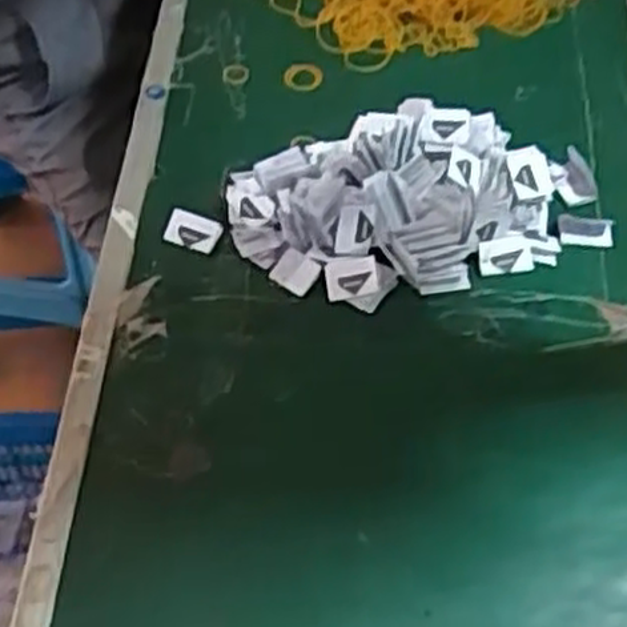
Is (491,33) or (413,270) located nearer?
(413,270)

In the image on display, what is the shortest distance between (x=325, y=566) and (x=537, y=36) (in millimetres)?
537

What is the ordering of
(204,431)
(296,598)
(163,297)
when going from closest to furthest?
(296,598) → (204,431) → (163,297)

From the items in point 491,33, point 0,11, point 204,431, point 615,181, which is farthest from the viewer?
point 0,11

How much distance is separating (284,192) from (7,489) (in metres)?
0.665

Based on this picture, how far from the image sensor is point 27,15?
0.998m

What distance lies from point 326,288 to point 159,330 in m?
0.118

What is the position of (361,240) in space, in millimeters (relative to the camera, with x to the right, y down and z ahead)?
(33, -50, 680)

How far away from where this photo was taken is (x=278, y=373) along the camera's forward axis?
24.89 inches

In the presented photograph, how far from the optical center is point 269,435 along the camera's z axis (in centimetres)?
60.2

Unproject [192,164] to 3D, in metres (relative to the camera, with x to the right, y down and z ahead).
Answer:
(-0.094, -0.114, 0.759)

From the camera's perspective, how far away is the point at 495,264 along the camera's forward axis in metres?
0.690

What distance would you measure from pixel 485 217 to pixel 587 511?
0.728 ft

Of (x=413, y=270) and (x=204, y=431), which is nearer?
(x=204, y=431)

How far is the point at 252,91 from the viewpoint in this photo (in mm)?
827

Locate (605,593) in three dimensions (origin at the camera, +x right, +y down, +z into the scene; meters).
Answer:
(0.161, 0.155, 0.539)

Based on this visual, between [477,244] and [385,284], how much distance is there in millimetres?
72

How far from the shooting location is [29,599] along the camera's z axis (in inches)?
21.29

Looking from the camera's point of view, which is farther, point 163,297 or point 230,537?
point 163,297

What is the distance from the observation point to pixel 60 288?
1402 millimetres

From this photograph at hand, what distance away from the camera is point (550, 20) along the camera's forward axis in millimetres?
890

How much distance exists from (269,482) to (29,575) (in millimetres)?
150

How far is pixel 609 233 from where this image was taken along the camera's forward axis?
2.339 ft
